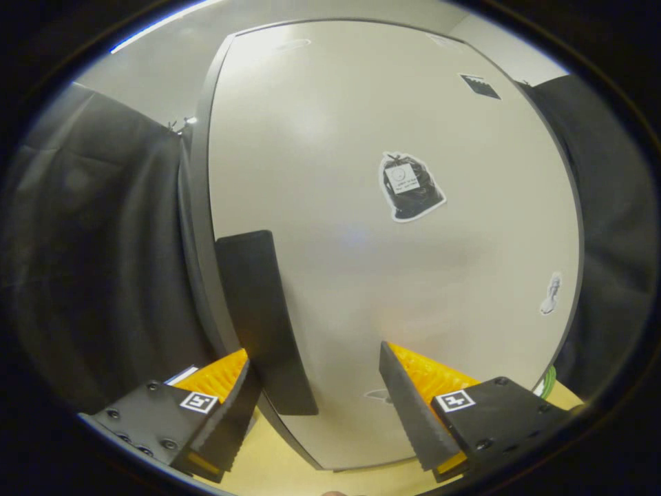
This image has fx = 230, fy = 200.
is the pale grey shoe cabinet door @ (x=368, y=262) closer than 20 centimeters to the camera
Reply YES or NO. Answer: YES
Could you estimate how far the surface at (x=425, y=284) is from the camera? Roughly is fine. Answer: Roughly 15 centimeters from the viewpoint.
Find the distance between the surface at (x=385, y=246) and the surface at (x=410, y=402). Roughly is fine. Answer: roughly 11 centimeters
